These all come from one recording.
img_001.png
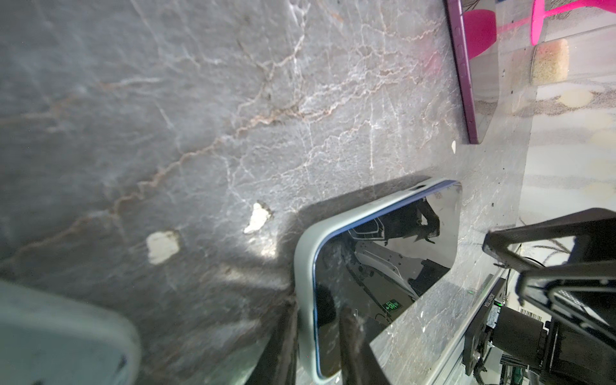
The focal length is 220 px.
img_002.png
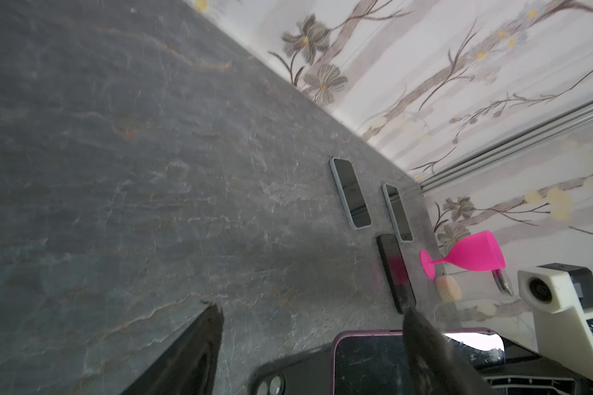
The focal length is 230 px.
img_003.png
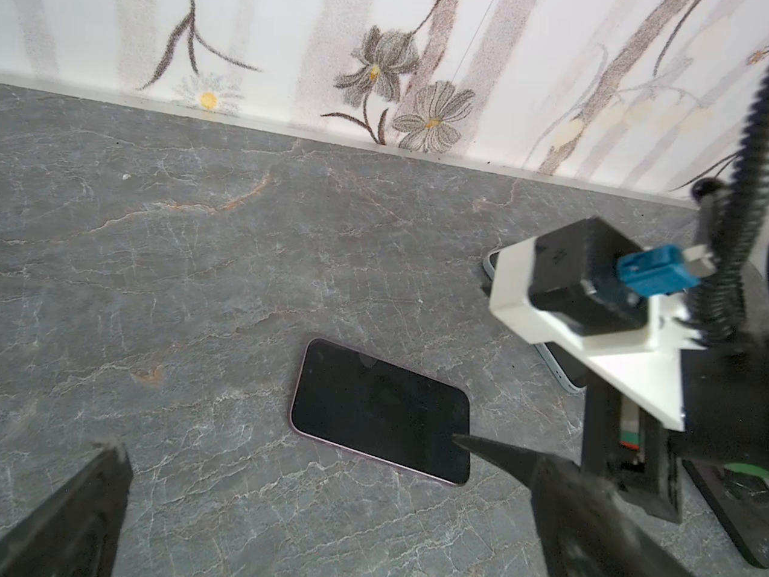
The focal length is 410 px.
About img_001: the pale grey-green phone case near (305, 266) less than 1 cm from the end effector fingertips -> no
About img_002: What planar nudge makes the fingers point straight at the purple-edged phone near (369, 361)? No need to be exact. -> right: 4 cm and down: 11 cm
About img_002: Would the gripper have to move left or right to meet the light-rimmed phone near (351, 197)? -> right
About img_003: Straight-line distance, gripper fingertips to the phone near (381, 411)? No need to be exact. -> about 24 cm
